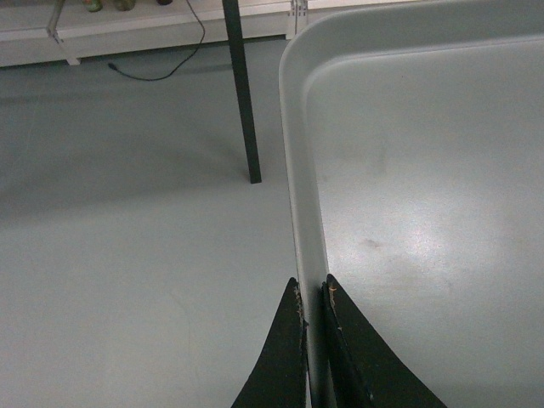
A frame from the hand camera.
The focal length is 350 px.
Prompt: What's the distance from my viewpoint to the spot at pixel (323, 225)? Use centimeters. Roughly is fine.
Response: The z-distance from the camera to the spot at pixel (323, 225) is 11 centimeters.

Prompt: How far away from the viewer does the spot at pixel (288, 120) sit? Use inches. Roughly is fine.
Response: The distance from the camera to the spot at pixel (288, 120) is 5 inches.

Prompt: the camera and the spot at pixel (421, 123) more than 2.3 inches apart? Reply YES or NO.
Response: YES

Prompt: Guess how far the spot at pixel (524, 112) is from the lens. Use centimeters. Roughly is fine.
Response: Seen from the camera, the spot at pixel (524, 112) lies at a depth of 14 centimeters.

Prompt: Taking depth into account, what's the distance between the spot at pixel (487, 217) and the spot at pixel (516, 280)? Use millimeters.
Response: The straight-line distance between the spot at pixel (487, 217) and the spot at pixel (516, 280) is 23 millimeters.

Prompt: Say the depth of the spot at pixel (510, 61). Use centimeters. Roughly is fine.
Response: From the viewpoint of this photo, the spot at pixel (510, 61) is 14 centimeters away.

